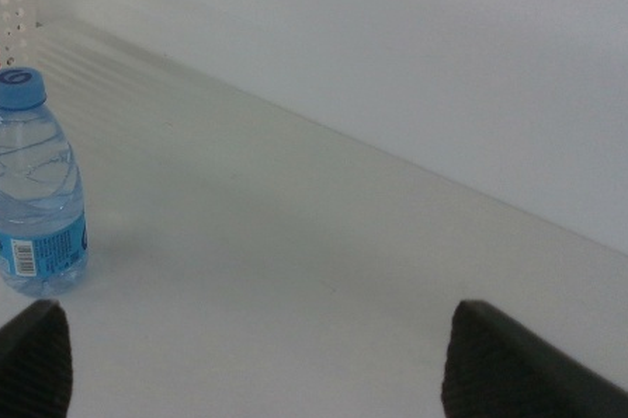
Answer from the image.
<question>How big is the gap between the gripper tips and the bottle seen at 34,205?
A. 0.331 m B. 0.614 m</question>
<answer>A. 0.331 m</answer>
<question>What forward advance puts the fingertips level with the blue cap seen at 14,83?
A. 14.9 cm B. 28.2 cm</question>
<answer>B. 28.2 cm</answer>
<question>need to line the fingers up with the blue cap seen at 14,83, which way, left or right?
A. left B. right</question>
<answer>A. left</answer>
